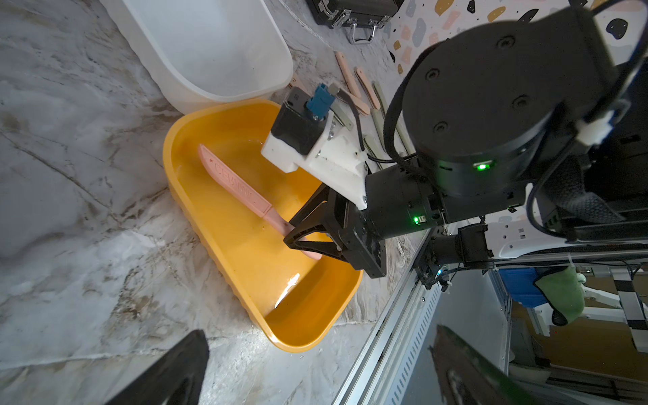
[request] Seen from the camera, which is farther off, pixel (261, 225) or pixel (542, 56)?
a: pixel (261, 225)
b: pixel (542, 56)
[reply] a
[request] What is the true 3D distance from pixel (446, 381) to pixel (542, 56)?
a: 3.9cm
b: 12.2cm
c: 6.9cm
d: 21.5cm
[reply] b
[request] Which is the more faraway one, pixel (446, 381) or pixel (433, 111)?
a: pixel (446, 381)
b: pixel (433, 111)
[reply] b
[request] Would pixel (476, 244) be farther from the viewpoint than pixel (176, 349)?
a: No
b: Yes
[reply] b
